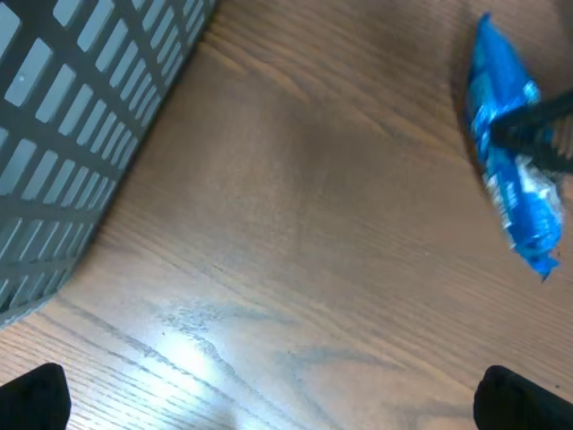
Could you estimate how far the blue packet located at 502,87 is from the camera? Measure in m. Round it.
0.32 meters
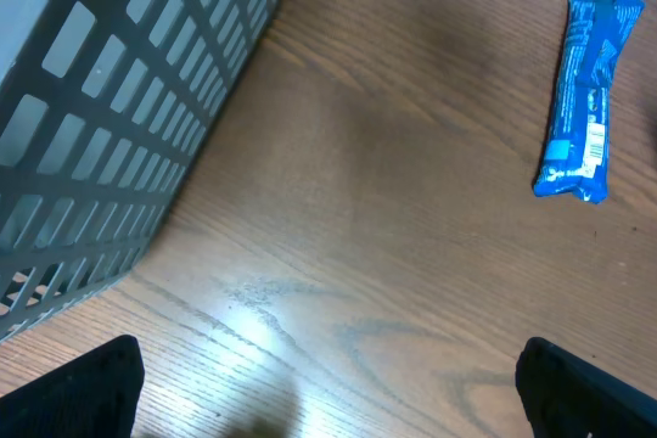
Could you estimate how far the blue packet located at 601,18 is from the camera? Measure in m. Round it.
0.36 meters
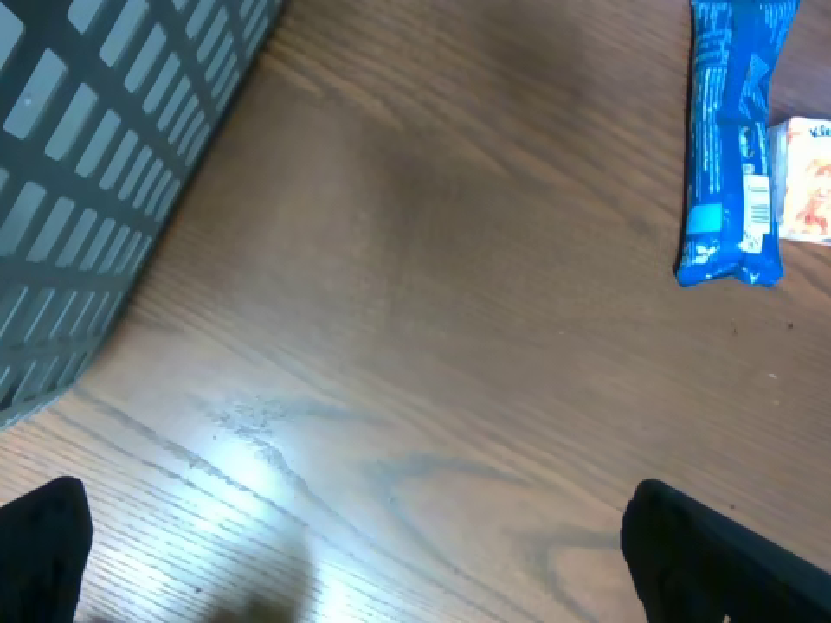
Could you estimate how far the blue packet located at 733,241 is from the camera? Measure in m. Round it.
0.34 meters
